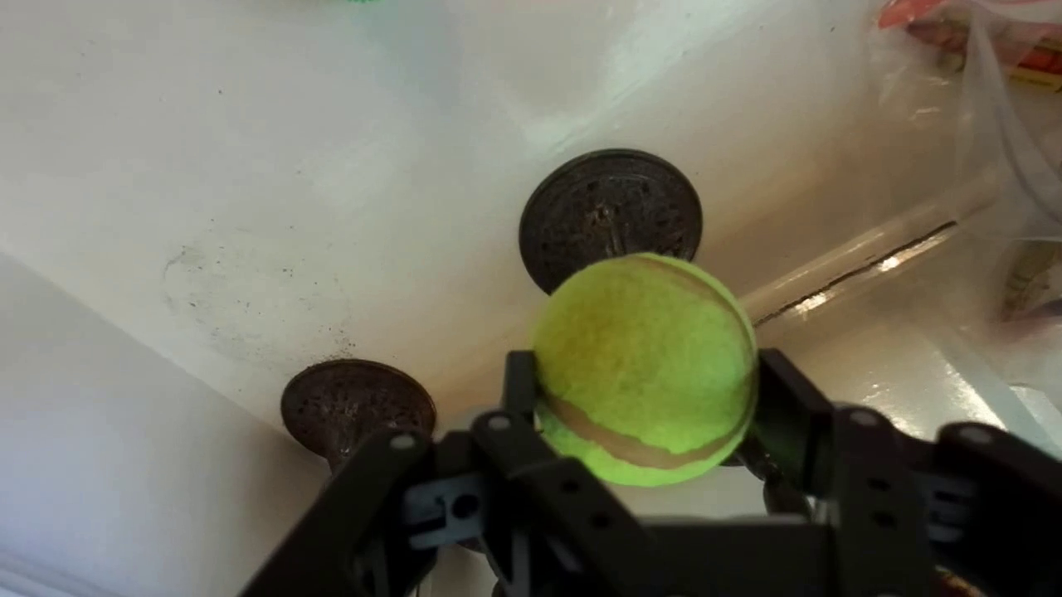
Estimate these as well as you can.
* **width (the green ball):** 5.2 cm
